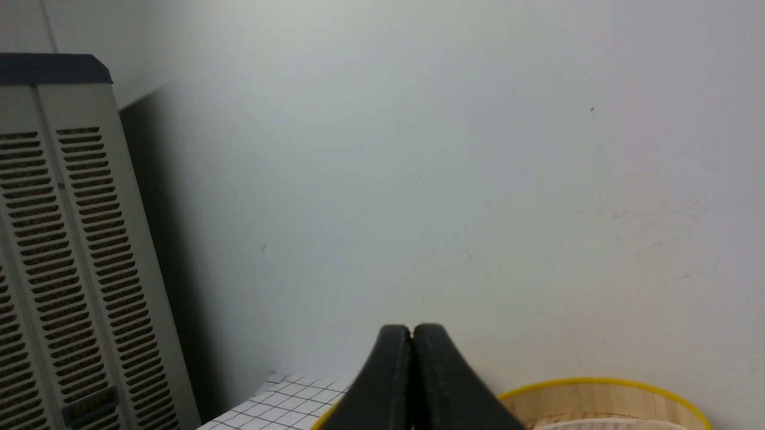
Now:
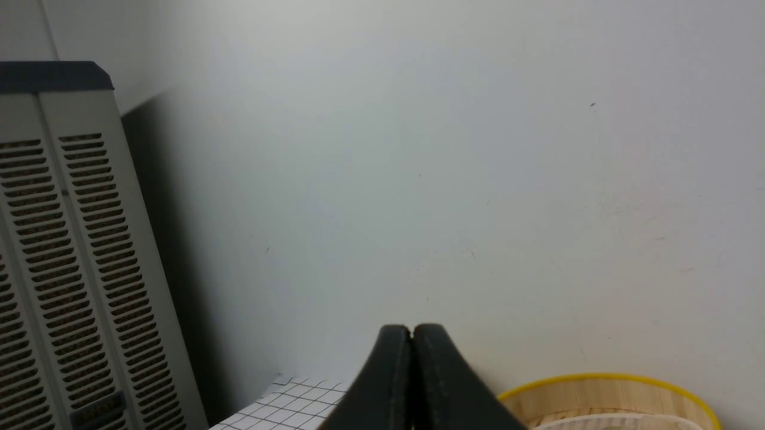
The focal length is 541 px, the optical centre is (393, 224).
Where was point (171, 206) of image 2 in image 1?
[168, 202]
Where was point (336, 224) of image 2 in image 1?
[333, 223]
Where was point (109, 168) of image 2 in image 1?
[105, 162]
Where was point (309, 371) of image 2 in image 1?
[303, 370]
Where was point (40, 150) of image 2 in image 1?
[37, 143]
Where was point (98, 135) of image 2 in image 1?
[96, 129]
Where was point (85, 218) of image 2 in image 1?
[81, 212]
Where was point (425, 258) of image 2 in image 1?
[421, 259]
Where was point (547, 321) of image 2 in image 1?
[543, 325]
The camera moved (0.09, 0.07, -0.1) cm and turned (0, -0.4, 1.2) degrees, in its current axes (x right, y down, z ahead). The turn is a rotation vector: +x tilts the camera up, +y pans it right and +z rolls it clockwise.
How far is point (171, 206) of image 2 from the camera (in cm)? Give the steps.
Match in image 1: (168, 202)
Lens distortion: small
Without the rotation = (168, 202) rotated by (0, 0.4, -1.2) degrees = (172, 207)
Parallax in x = 172 - 171 = 1 px, too small to triangulate
Depth ~ 108.0 cm
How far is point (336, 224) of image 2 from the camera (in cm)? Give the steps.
Match in image 1: (333, 223)
Lens distortion: small
Without the rotation = (333, 223) rotated by (0, 0.4, -1.2) degrees = (337, 224)
Parallax in x = 337 - 336 = 1 px, too small to triangulate
Depth ~ 84.2 cm
